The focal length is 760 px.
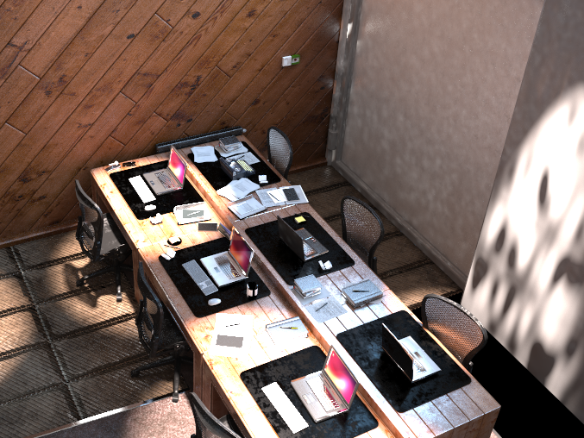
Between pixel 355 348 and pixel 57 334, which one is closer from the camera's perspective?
pixel 355 348

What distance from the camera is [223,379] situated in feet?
18.3

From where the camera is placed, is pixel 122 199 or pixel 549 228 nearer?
pixel 549 228

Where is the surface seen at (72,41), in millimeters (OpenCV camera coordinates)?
(-2004, -1622, 6876)

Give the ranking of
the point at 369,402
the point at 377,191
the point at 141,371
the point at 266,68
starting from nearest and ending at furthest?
the point at 369,402
the point at 141,371
the point at 266,68
the point at 377,191

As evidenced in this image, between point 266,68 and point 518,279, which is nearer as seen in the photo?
point 518,279

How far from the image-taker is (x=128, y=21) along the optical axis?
277 inches

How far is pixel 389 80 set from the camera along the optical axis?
7988mm

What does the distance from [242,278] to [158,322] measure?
834 millimetres

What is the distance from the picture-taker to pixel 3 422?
6.00 m

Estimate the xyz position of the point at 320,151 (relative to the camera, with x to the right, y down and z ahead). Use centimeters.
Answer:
(34, -82, 926)

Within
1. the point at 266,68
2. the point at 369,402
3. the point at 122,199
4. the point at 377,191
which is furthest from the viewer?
the point at 377,191

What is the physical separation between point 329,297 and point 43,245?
3.20 metres

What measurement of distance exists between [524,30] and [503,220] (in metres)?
1.56

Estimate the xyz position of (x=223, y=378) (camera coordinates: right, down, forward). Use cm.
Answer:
(-50, 117, 559)

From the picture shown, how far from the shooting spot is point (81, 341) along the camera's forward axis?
6.77 m

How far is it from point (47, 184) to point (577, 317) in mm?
5032

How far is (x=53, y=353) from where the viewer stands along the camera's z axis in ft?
21.7

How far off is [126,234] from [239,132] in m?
2.01

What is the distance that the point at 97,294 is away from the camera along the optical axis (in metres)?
7.25

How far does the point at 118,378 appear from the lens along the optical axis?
21.2 feet

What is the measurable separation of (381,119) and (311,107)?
919 millimetres

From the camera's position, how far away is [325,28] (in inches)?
325
